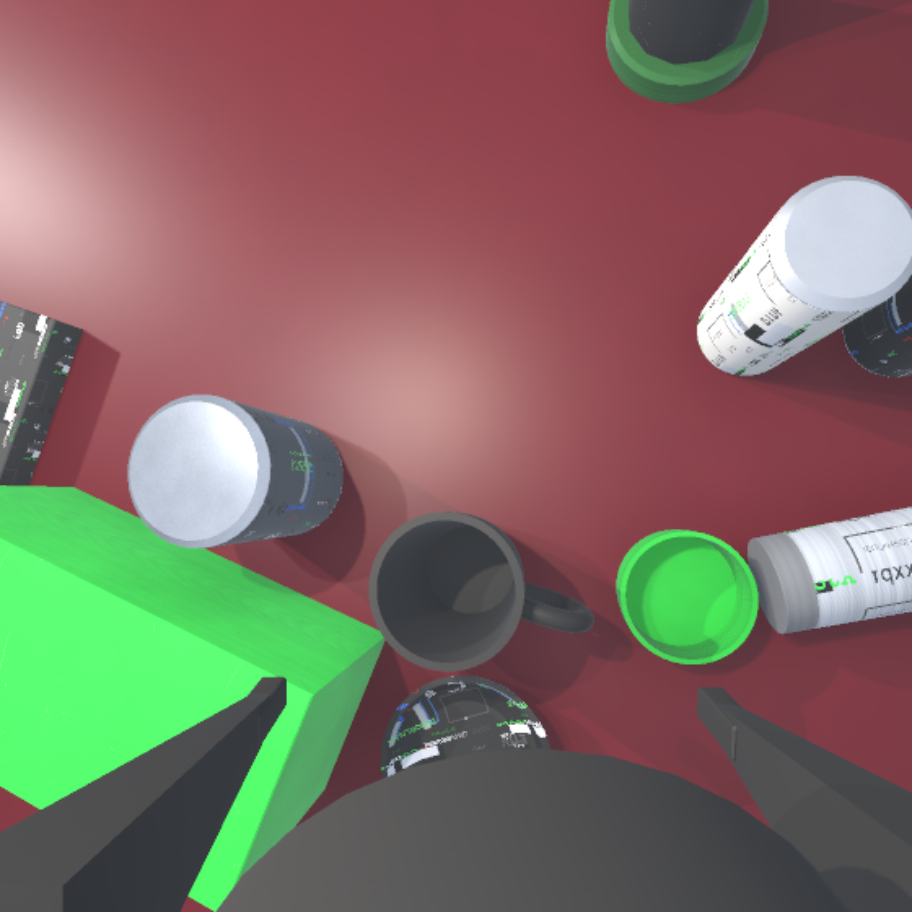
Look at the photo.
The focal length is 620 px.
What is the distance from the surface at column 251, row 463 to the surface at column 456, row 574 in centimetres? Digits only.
14.7
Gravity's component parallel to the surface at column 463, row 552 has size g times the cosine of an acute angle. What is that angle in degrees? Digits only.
90
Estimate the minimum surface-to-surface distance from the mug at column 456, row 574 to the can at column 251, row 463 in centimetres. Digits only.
5.7
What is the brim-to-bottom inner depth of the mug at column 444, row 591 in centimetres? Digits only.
8.7
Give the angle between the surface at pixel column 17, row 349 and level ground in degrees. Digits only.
0
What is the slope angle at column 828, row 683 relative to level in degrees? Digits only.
0
